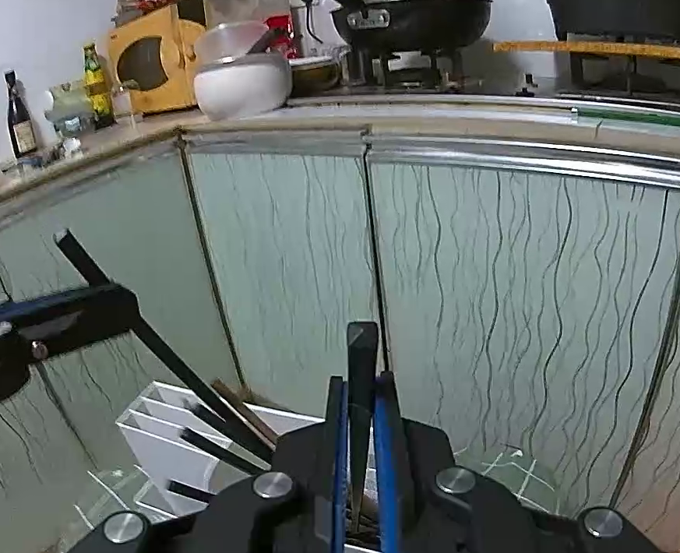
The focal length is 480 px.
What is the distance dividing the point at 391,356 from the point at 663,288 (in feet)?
1.556

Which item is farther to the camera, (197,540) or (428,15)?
(428,15)

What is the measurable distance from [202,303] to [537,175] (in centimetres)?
78.7

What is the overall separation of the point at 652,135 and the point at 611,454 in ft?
1.574

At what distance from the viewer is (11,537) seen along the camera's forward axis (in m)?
0.707

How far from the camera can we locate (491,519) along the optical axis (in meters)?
0.069

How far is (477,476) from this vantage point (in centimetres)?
8.0

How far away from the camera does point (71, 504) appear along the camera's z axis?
0.832 metres

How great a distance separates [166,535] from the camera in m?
0.072

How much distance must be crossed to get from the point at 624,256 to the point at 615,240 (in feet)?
0.075

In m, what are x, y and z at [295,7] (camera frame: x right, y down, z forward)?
(-0.137, -0.798, 1.262)

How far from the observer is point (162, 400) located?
37.0 cm

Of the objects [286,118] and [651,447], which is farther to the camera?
[286,118]

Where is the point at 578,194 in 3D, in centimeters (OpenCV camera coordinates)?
(28.1, -9.8, 51.3)

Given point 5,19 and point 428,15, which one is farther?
point 5,19

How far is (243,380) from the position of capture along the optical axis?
1207mm

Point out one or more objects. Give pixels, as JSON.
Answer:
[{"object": "white utensil holder", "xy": [174, 442]}]

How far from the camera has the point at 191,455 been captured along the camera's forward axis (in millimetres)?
314
